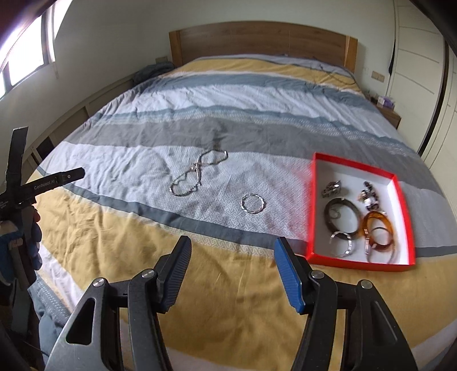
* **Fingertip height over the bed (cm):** 11.0
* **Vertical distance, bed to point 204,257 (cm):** 0.0
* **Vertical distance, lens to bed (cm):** 23.3
